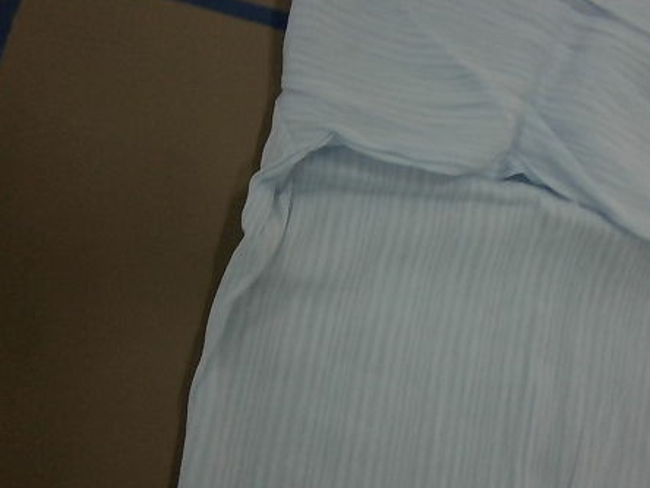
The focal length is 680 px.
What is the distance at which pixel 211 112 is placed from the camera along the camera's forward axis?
314mm

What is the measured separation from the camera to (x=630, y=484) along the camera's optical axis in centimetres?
30.3

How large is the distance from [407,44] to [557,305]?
14.6 cm

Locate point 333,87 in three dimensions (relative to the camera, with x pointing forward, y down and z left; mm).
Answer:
(320, -73, -4)

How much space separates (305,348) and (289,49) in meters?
0.140

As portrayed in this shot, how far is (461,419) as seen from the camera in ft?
0.988

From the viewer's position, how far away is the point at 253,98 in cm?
31.9

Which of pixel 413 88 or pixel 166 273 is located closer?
pixel 166 273

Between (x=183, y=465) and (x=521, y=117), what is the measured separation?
223 millimetres

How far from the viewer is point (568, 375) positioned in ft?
1.022

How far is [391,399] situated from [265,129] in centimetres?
13.5

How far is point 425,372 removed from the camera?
0.303 m

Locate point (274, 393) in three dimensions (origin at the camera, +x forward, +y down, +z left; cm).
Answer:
(29.1, 6.4, 2.1)

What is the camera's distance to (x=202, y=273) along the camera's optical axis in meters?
0.299

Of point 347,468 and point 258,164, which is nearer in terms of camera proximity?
point 347,468

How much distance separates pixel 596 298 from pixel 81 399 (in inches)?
9.27

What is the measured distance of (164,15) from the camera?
0.320 meters

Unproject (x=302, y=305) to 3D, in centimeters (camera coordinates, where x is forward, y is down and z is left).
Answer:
(30.1, 2.7, 1.0)

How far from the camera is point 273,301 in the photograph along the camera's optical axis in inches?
11.76

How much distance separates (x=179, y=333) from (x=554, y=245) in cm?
17.9

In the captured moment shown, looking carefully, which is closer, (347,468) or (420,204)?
(347,468)
